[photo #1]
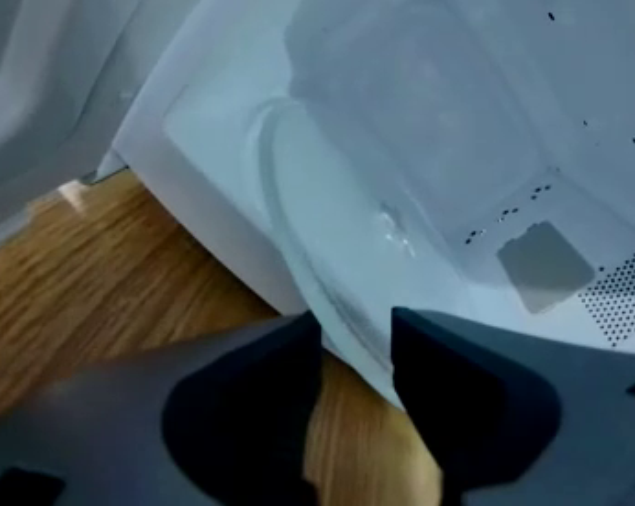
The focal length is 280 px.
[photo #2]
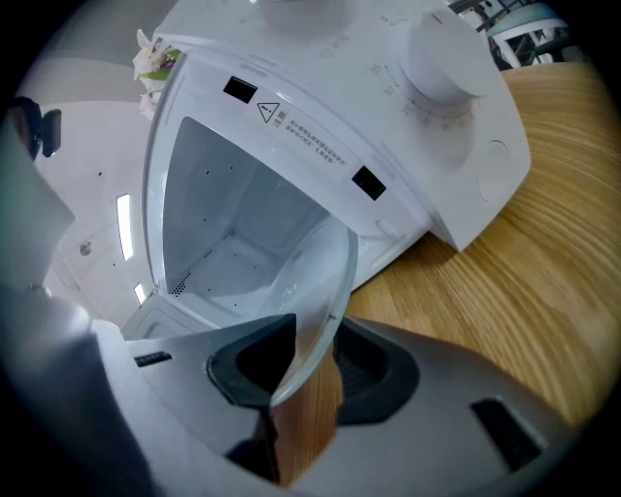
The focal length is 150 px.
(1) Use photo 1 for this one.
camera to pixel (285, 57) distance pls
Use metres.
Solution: 0.152 m
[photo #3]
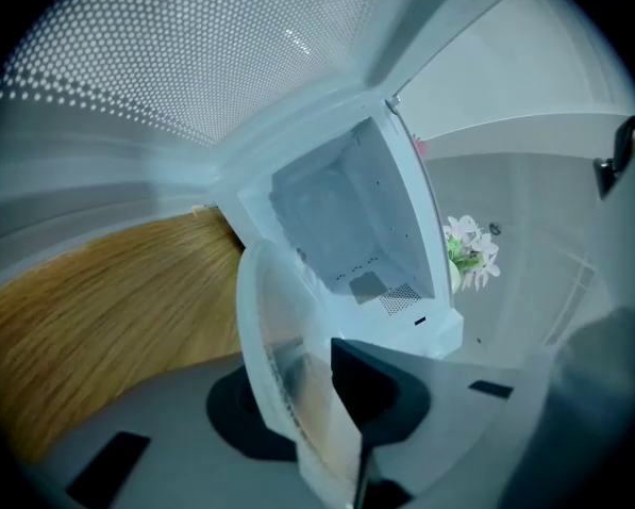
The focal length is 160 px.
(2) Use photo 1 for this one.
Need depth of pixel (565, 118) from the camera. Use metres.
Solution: 0.178 m
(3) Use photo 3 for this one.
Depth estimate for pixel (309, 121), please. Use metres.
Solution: 0.114 m
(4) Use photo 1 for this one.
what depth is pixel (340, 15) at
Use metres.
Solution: 0.169 m
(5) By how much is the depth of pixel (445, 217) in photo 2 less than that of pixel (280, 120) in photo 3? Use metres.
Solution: 0.039 m
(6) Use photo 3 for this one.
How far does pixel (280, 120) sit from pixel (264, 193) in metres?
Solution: 0.157 m
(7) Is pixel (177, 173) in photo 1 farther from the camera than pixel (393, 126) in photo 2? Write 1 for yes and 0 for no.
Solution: 1
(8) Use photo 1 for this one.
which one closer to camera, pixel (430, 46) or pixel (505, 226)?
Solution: Pixel (430, 46)
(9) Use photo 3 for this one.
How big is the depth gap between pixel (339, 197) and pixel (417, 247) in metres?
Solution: 0.175 m
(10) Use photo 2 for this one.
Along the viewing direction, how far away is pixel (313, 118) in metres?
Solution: 0.067 m
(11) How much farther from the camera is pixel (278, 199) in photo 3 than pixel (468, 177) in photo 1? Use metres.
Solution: 0.047 m
